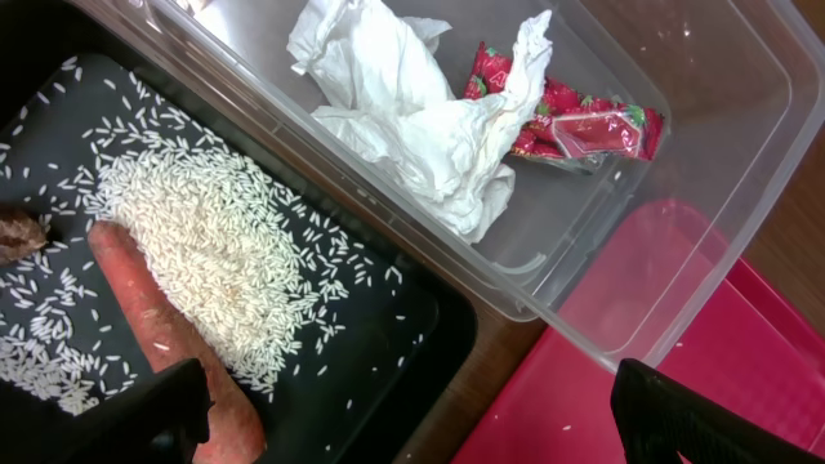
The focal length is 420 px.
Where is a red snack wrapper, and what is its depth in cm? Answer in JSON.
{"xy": [582, 129], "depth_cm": 26.2}
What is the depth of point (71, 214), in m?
0.219
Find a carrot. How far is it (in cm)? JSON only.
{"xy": [154, 321], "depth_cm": 21.3}
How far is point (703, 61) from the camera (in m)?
0.243
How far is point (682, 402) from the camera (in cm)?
7.2
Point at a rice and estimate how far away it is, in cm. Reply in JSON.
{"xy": [221, 245], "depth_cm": 23.5}
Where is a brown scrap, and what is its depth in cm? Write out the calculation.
Position in the image: (19, 232)
Edges: (25, 209), (25, 257)
Size in the image = 257 - 209 = 48 px
Physical size ≈ 2.4 cm
Distance = focal length × physical size / size in the image = 420 × 2.4 / 48 = 21.0 cm
